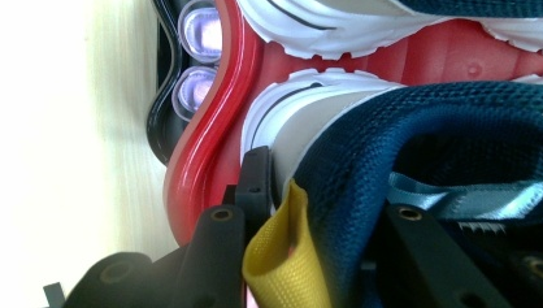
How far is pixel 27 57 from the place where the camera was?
346mm

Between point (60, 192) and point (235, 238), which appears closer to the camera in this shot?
point (235, 238)

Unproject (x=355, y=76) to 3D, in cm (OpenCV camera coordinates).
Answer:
(3.8, -3.5, 12.8)

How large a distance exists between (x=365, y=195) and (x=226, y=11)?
0.109 m

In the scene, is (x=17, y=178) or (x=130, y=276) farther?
(x=17, y=178)

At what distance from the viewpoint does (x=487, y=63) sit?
0.429 ft

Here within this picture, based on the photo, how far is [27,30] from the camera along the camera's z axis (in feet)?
1.115

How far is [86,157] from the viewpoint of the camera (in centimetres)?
40.0

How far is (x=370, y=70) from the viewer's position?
0.131m

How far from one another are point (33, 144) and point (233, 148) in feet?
1.199

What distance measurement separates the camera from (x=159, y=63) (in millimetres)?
401

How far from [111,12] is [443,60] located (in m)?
0.401

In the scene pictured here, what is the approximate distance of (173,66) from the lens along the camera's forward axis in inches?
12.53

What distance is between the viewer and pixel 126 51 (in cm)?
38.6

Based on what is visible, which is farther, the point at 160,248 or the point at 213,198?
the point at 160,248

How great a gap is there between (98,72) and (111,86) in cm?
2.3

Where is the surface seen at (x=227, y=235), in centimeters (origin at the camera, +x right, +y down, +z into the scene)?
(-1.0, 1.9, 6.6)

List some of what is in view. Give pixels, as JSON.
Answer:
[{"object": "padded navy collar", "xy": [415, 142]}]
